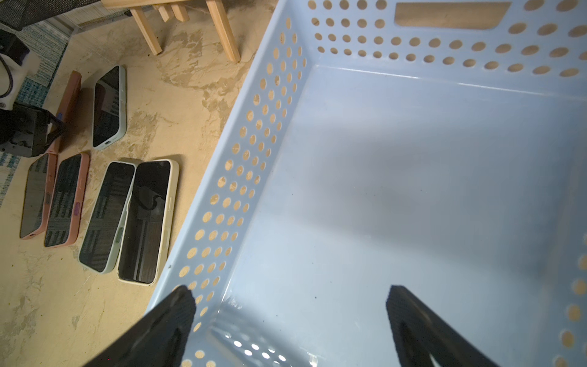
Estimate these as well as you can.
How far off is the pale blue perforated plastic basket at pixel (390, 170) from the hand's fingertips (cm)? Approx. 14.8 centimetres
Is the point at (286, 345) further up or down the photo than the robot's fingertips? Down
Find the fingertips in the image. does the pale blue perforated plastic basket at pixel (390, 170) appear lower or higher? Higher
